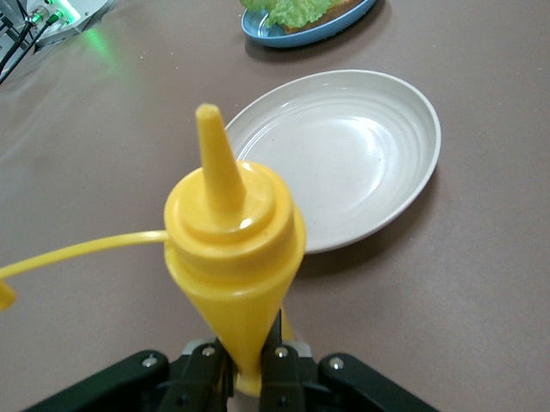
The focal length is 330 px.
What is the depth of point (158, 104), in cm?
46.6
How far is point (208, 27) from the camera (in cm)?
56.9
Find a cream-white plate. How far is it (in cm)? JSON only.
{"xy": [350, 137], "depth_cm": 29.5}
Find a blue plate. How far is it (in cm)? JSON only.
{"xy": [273, 36], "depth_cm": 44.2}
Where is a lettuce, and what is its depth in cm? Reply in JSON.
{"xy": [290, 13], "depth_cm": 41.9}
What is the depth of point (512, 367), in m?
0.170
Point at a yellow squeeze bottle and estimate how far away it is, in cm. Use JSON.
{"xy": [235, 246], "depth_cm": 8.3}
